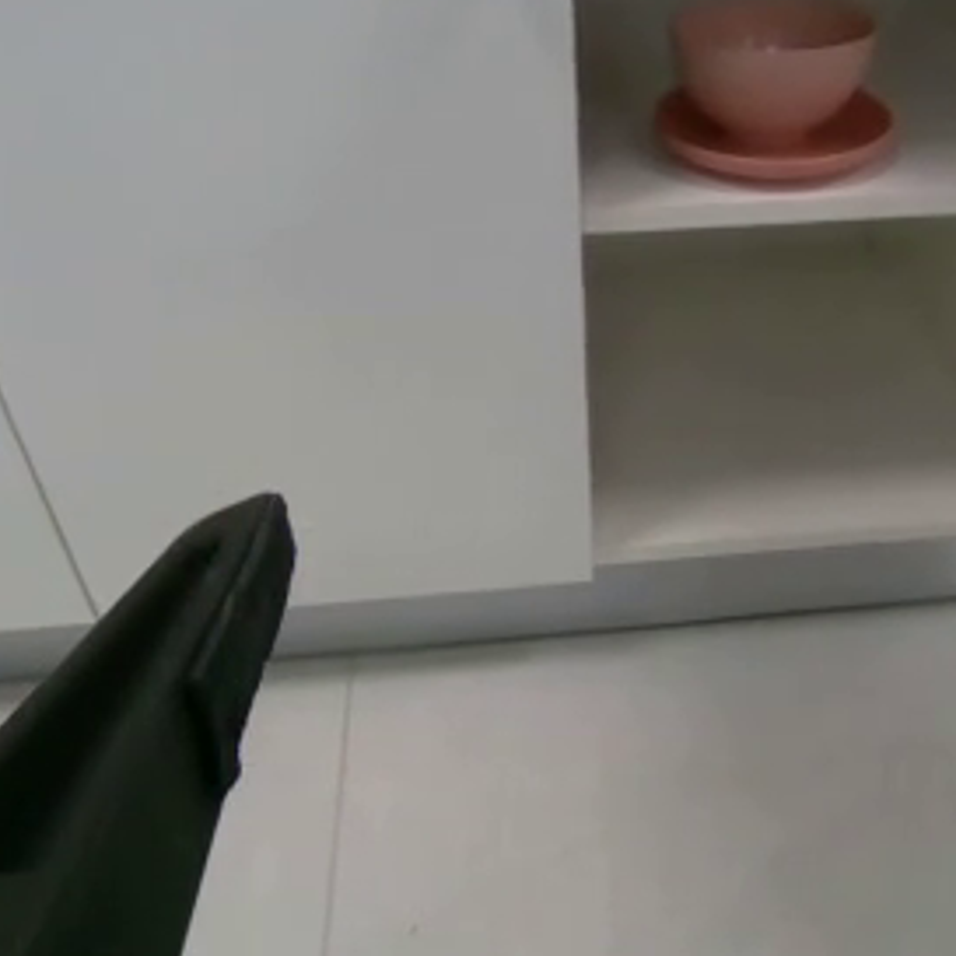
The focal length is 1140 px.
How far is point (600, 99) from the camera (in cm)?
86.1
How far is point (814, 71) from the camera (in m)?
0.746
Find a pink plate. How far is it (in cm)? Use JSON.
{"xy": [852, 138], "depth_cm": 77.8}
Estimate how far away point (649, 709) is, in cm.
95.0
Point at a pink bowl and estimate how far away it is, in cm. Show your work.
Position in the image: (800, 75)
Edge pixels: (681, 70), (863, 70)
Span in the image = 863 - 681 = 182 px
True span ≈ 12.2 cm
Depth = focal length · true span / span in the image = 1140 · 12.2 / 182 = 76.4 cm
